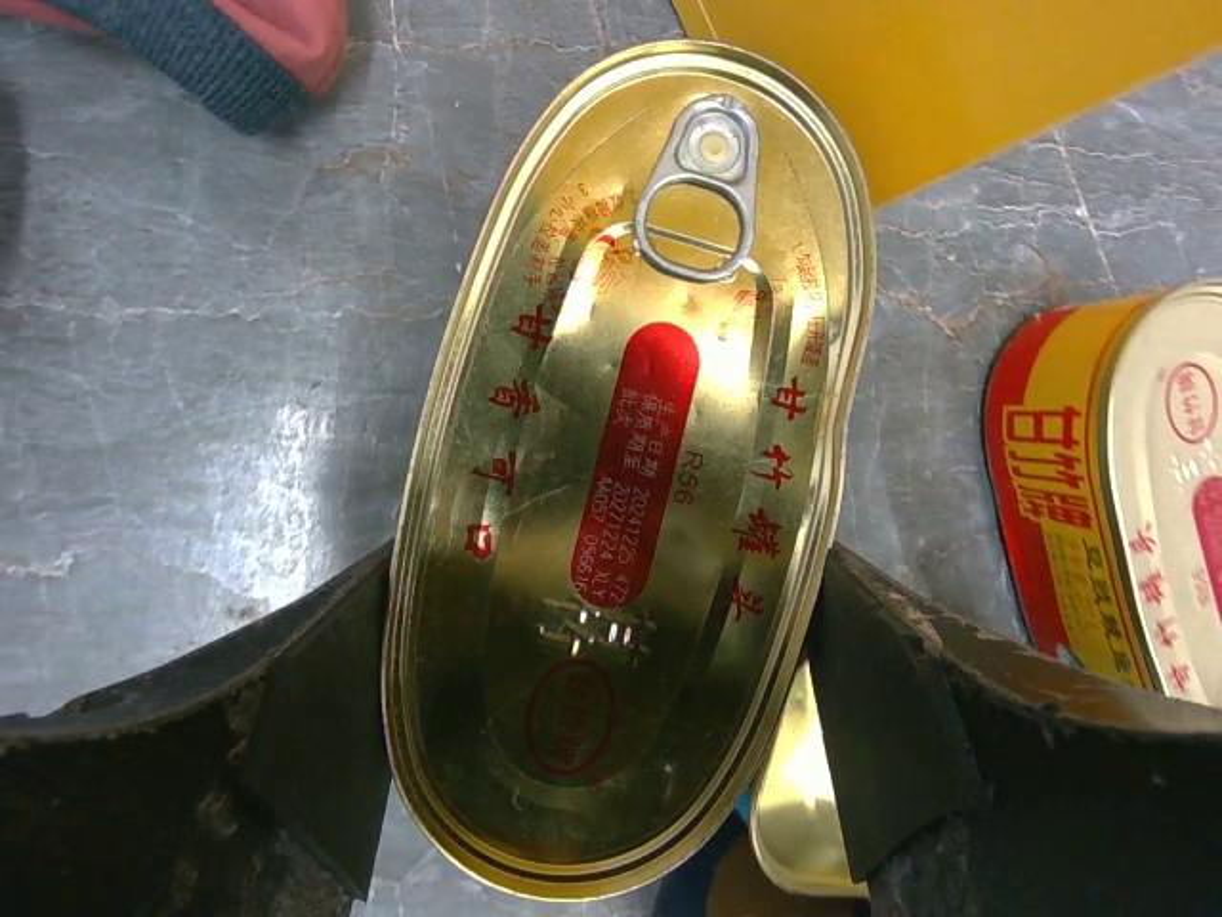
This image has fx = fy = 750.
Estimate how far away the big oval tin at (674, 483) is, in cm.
12.6
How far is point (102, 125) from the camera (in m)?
0.155
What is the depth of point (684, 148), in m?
0.130
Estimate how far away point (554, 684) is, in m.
0.124
